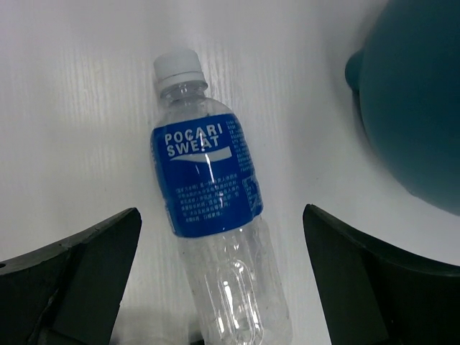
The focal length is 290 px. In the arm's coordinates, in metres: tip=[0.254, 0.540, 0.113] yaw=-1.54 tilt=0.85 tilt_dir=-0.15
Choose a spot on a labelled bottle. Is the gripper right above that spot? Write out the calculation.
Labelled bottle: at (202, 157)
Where the gripper would land: (216, 206)
Offset right in the image: about -0.007 m
Offset up in the image: about 0.028 m
Image right, in the arm's axes = (cos(yaw), sin(yaw)) = (cos(-1.54), sin(-1.54)) = (0.031, -1.000)
Image up, in the arm's axes = (-sin(yaw), cos(yaw)) = (1.000, 0.031)
Move = offset right * image right + offset up * image up = -0.007 * (0.031, -1.000) + 0.028 * (1.000, 0.031) = (0.028, 0.008) m
New position = tip + move = (0.254, 0.540) + (0.028, 0.008) = (0.282, 0.548) m
Distance to move = sqrt(0.028^2 + 0.008^2) = 0.029 m
Lined up (within 0.02 m)? 0.029 >= 0.02, so no
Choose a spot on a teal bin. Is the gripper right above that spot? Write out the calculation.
Teal bin: at (405, 72)
Where the gripper would land: (216, 206)
Offset right in the image: about 0.112 m
Offset up in the image: about 0.078 m
Image right, in the arm's axes = (cos(yaw), sin(yaw)) = (cos(-1.54), sin(-1.54)) = (0.031, -1.000)
Image up, in the arm's axes = (-sin(yaw), cos(yaw)) = (1.000, 0.031)
Move = offset right * image right + offset up * image up = 0.112 * (0.031, -1.000) + 0.078 * (1.000, 0.031) = (0.081, -0.110) m
New position = tip + move = (0.254, 0.540) + (0.081, -0.110) = (0.335, 0.430) m
Distance to move = sqrt(0.081^2 + (-0.110)^2) = 0.137 m
Lined up (within 0.02 m)? 0.137 >= 0.02, so no
